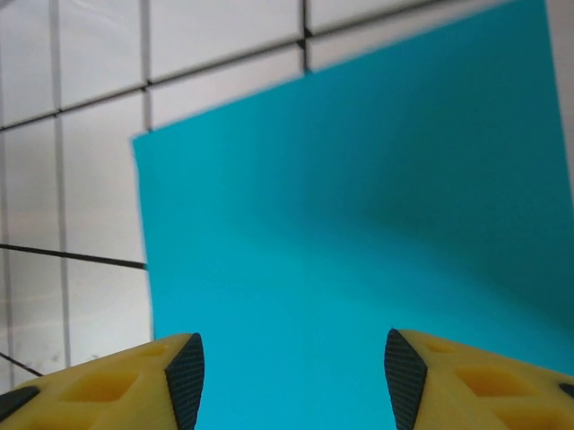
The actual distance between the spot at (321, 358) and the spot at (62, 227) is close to 21.1 centimetres.
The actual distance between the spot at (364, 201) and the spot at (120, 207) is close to 15.2 centimetres.
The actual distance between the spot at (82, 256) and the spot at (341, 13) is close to 21.6 centimetres.
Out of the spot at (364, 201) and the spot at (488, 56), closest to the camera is the spot at (488, 56).
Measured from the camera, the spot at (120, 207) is 21.1 centimetres away.
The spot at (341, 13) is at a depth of 13.1 centimetres.
